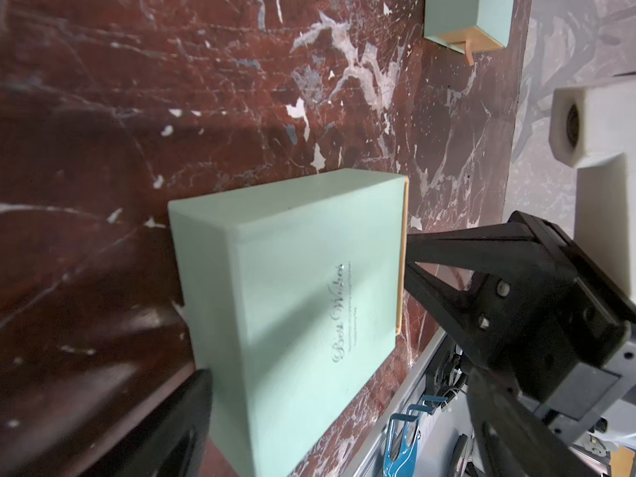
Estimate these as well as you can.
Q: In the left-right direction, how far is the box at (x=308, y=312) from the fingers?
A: Roughly 1.0 cm to the left.
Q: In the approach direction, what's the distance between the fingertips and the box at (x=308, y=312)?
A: 1.0 cm forward.
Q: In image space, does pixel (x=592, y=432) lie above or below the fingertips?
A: Pixel (x=592, y=432) appears below the fingertips in the photo.
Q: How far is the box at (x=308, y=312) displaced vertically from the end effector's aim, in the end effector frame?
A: Target offset 2.0 cm up.
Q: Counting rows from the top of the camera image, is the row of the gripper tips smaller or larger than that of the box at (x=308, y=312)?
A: The row number is larger for the gripper tips.
